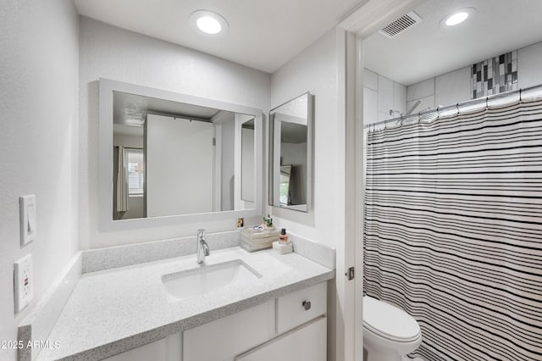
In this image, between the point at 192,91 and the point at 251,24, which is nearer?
the point at 251,24

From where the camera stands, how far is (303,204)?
137 cm

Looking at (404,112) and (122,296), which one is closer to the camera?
(122,296)

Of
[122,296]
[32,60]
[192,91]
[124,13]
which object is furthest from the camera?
[192,91]

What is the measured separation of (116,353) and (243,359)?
0.46m

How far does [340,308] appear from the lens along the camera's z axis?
3.72 feet

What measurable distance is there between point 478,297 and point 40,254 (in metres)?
2.35

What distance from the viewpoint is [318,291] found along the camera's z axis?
3.72 feet

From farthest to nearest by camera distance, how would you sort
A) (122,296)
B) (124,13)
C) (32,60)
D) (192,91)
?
(192,91) → (124,13) → (122,296) → (32,60)

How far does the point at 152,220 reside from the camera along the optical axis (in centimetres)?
129

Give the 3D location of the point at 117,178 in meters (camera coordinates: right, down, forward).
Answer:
(-0.82, -0.01, 1.19)

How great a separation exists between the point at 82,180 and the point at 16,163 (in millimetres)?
630

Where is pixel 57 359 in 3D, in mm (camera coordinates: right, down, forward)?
(-575, 482, 600)

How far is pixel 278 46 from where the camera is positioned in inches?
54.9

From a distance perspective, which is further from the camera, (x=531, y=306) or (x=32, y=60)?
(x=531, y=306)

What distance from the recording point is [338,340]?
44.9 inches

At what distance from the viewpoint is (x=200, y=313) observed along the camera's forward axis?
31.3 inches

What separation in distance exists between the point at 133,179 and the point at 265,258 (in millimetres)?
878

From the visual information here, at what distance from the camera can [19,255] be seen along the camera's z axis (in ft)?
1.87

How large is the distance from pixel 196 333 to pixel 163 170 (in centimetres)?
89

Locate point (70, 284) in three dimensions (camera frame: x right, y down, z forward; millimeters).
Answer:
(-830, 430, 924)

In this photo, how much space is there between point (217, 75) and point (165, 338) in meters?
1.45

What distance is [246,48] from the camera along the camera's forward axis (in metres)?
1.41
